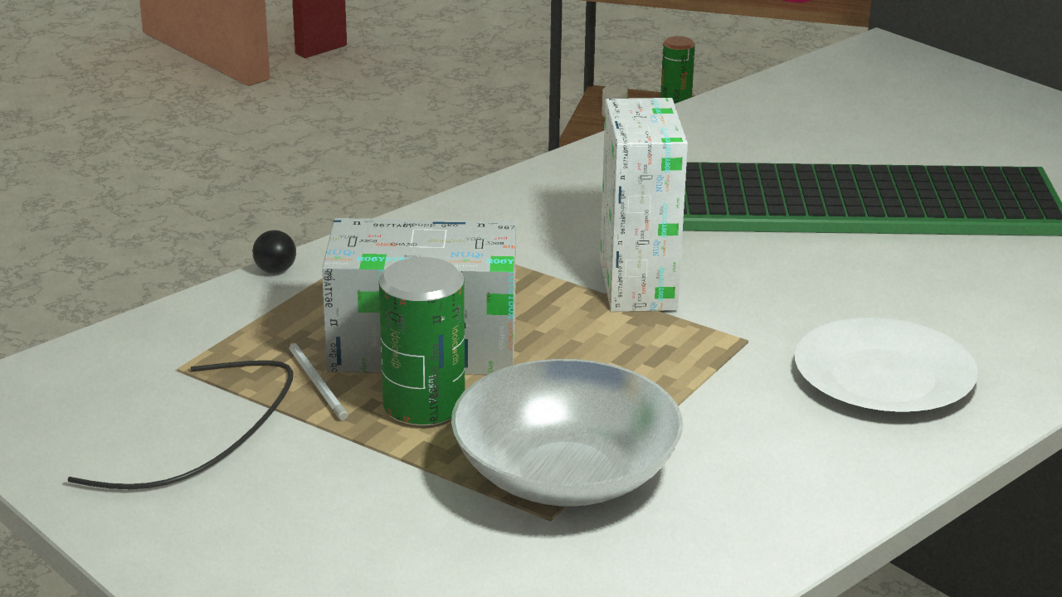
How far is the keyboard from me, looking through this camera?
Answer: approx. 1.80 meters
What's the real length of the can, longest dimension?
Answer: approx. 0.13 meters
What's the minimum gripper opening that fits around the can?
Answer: approx. 0.06 meters
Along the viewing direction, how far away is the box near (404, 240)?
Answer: approx. 1.53 meters
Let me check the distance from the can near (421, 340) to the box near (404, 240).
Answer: approx. 0.14 meters
